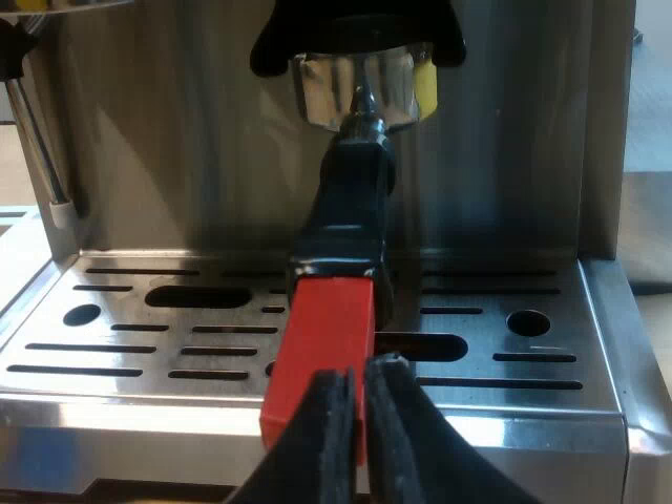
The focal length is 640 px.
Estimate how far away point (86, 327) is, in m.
0.321
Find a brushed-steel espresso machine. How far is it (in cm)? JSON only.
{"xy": [173, 158], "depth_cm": 34.2}
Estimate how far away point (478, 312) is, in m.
0.303
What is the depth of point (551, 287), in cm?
31.5
